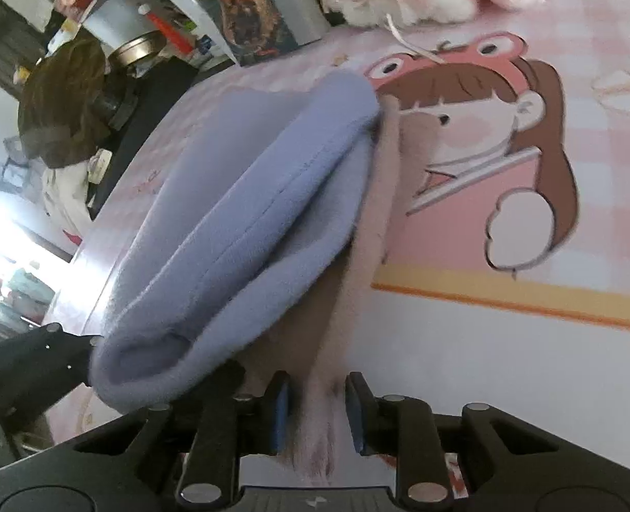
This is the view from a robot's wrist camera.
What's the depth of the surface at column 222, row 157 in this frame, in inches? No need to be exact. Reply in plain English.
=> The depth of the surface at column 222, row 157 is 9in.
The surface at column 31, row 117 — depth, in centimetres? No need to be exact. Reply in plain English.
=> From the lens, the surface at column 31, row 117 is about 58cm away.
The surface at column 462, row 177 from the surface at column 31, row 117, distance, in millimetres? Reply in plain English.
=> The vector from the surface at column 462, row 177 to the surface at column 31, row 117 has a length of 787mm.
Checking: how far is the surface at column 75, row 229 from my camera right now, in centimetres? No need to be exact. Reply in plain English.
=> Relative to the camera, the surface at column 75, row 229 sits at a depth of 76cm.
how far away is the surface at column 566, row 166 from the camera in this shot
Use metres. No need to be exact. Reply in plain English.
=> The surface at column 566, row 166 lies at roughly 0.16m from the camera.
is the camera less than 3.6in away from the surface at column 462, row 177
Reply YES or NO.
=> NO
